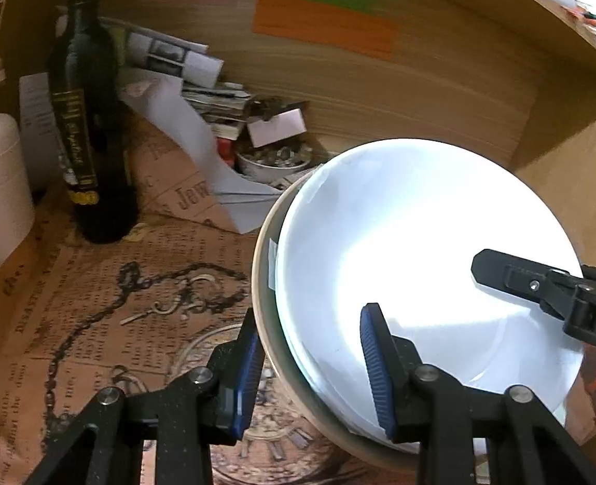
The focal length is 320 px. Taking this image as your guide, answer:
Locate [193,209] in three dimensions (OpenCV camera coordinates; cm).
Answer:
(-10.9, -3.3, 31.8)

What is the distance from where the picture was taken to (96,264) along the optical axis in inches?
10.19

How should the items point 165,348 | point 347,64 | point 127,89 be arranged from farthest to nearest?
point 347,64
point 127,89
point 165,348

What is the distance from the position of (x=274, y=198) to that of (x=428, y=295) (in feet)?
0.880

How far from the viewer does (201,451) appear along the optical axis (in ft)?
0.175

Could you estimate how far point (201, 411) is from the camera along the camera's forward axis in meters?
0.069

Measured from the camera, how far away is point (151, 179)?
1.003ft

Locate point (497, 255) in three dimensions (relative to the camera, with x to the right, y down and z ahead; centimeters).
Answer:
(9.5, 0.7, 13.3)

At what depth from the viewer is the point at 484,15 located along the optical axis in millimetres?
331

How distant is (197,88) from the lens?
1.045 feet

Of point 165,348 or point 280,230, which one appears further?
point 165,348

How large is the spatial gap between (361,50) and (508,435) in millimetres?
472

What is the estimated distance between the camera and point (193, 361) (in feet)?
0.675

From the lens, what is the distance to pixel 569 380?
0.086 meters

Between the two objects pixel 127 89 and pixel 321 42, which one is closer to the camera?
pixel 127 89

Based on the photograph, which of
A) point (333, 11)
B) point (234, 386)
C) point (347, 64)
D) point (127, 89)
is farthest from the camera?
point (347, 64)

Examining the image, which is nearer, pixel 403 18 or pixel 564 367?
pixel 564 367

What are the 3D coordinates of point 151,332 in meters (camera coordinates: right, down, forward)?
(-0.110, 0.067, 0.216)

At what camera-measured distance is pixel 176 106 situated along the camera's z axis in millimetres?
298

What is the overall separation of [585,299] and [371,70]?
1.431 feet

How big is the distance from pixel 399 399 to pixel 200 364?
0.170 m

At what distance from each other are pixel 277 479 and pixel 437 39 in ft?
1.804

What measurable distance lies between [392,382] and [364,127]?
46.0 cm
